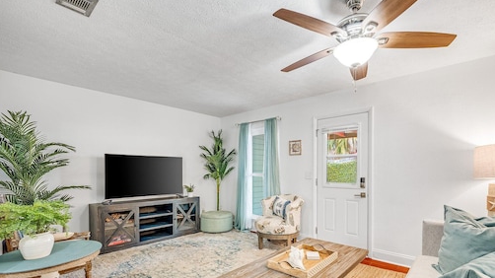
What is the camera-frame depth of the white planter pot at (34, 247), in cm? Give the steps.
Edges: (18, 245), (53, 245)
Real size across the view ≈ 21.2 cm
Apparent size = 53 − 18 = 35 px
Focal length ≈ 240 px
Distance = focal length × real size ÷ apparent size = 240 × 21.2 ÷ 35 = 145.4 cm
